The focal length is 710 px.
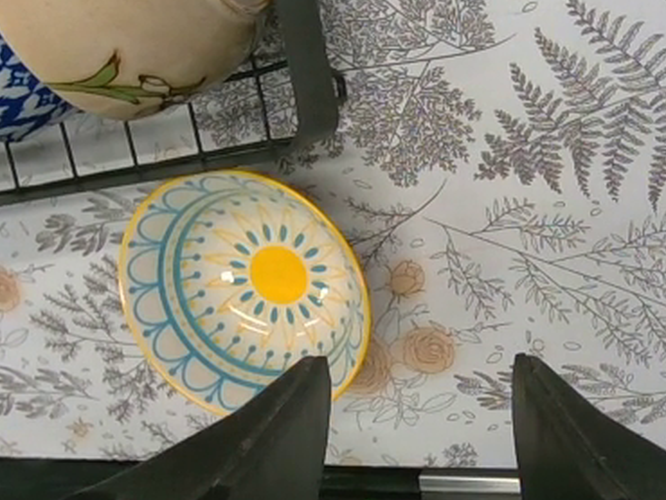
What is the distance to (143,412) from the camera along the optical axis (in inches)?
17.14

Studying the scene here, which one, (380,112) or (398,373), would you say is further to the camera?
(398,373)

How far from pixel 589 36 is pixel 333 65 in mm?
116

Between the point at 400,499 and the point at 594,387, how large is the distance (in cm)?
12.8

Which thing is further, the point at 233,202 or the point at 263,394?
the point at 233,202

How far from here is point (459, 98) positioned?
32.0 centimetres

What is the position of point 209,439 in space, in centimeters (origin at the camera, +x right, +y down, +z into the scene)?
(-1.7, 2.6, 9.8)

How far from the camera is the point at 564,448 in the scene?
0.090 m

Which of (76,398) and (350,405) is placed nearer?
(350,405)

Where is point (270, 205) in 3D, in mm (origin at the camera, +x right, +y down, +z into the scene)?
(-29, -21, 348)

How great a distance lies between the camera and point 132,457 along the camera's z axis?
449mm

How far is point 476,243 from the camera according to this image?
336mm

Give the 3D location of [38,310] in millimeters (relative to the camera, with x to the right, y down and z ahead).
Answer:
(-171, 36, 437)

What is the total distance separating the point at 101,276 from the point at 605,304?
0.274m

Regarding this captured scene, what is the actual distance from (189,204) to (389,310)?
110 millimetres

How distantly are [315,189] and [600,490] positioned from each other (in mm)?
290

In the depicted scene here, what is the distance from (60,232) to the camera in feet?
1.364

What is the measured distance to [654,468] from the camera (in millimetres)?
80

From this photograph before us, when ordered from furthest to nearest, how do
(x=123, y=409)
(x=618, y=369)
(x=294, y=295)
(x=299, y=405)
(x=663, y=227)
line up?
1. (x=123, y=409)
2. (x=294, y=295)
3. (x=618, y=369)
4. (x=663, y=227)
5. (x=299, y=405)

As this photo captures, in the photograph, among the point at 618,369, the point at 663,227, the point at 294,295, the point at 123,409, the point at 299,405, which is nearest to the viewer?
the point at 299,405

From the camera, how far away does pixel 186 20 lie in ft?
0.821

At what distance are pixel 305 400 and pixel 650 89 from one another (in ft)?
0.787

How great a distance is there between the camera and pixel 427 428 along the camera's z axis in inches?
14.75
